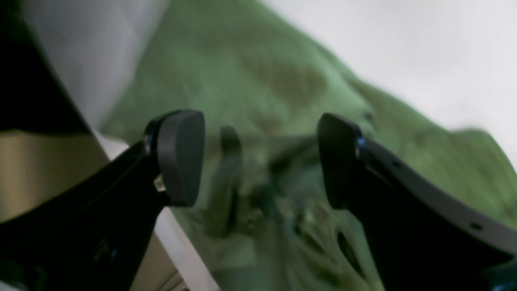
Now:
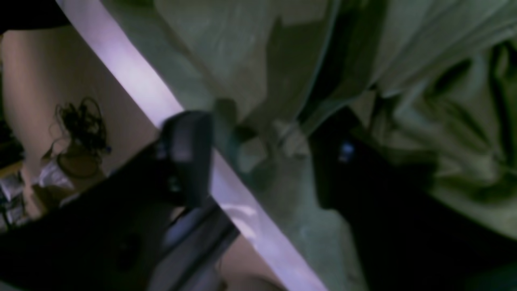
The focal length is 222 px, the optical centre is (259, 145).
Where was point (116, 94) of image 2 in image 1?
hidden
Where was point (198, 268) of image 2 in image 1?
out of view
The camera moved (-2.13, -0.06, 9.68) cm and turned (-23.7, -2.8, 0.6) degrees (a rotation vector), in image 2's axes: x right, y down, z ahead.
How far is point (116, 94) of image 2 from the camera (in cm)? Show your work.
Match in image 1: hidden, so can't triangulate
Depth ≈ 139.5 cm
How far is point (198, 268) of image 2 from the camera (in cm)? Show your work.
Match in image 1: out of view, so can't triangulate
Depth ≈ 22.8 cm
